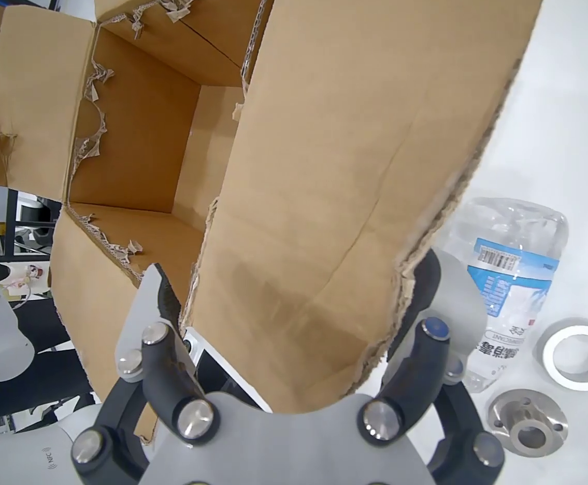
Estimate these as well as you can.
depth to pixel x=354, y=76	0.097 meters
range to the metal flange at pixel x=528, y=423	0.176 meters
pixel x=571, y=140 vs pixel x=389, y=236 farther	pixel x=571, y=140
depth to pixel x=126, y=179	0.379 meters
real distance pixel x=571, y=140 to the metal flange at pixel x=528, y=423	0.220 meters
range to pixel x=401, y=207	0.089 meters
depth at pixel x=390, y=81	0.088 meters
